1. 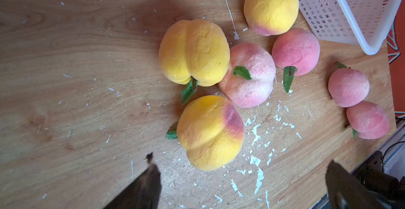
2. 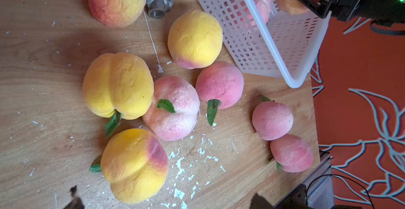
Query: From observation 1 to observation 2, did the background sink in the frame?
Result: yes
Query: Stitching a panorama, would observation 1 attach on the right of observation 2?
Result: no
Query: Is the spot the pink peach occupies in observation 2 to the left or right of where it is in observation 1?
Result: left
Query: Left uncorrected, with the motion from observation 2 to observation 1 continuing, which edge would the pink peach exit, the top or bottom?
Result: top
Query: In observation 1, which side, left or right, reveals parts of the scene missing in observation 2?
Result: left
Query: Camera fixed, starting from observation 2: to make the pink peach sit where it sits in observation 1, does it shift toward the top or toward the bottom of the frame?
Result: toward the top
